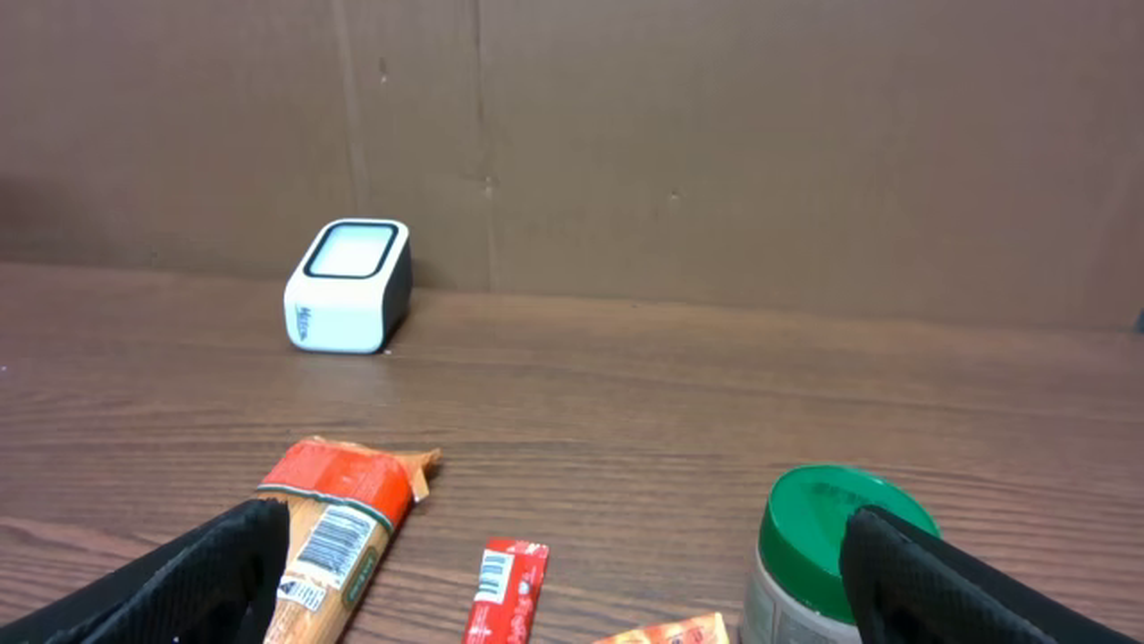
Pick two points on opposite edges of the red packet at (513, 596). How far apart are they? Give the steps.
Actual size ≈ 2.8 cm
Edge pixels: (479, 588), (534, 601)
Size in the image = √((534 − 479)² + (601 − 588)²) = 57 px
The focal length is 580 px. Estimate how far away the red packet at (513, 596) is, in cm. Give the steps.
Depth = focal length × actual size / size in the image = 580 × 2.8 / 57 = 28.5 cm
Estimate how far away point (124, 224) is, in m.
0.693
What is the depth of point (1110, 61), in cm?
47.0
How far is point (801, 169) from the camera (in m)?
0.543
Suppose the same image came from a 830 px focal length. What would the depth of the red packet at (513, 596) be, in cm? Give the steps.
Depth = focal length × actual size / size in the image = 830 × 2.8 / 57 = 40.8 cm
